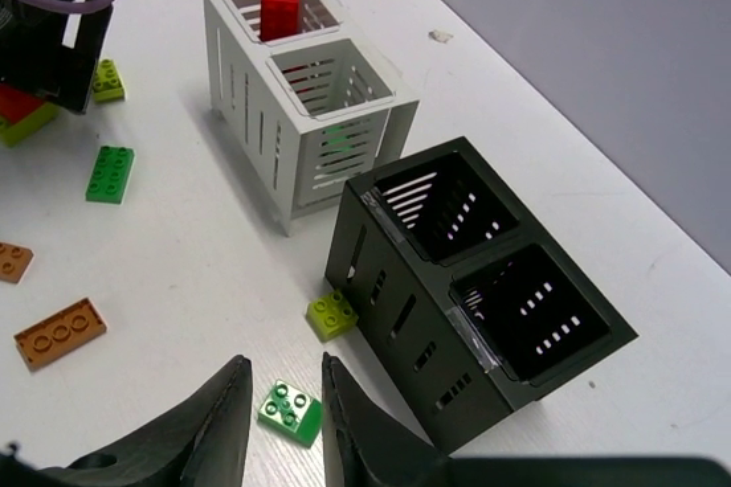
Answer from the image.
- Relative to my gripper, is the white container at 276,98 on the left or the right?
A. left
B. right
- A. left
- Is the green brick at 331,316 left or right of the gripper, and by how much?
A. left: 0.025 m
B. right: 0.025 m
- B. right: 0.025 m
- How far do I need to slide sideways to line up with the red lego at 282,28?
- left: 0.018 m
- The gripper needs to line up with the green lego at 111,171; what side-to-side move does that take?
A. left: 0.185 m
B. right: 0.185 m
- A. left: 0.185 m
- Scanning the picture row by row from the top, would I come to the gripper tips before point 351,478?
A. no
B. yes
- B. yes
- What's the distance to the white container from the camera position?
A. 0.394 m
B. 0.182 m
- A. 0.394 m
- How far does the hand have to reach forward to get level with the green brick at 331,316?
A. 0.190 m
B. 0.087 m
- A. 0.190 m
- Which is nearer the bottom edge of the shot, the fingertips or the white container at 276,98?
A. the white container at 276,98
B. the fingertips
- B. the fingertips
